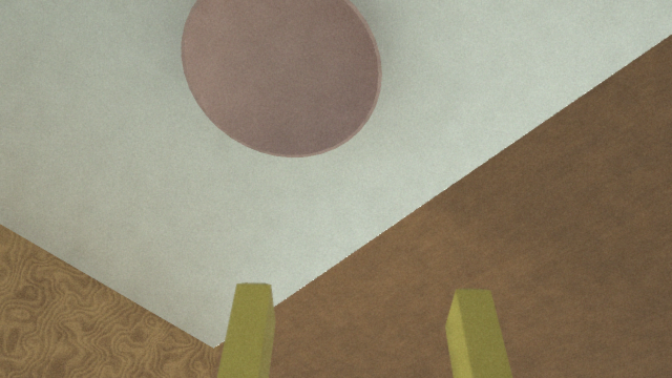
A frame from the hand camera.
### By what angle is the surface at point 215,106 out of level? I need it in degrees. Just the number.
62

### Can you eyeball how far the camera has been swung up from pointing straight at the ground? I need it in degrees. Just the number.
39

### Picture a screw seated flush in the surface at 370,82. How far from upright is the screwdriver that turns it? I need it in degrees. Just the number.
59

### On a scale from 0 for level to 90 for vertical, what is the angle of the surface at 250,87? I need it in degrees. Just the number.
32

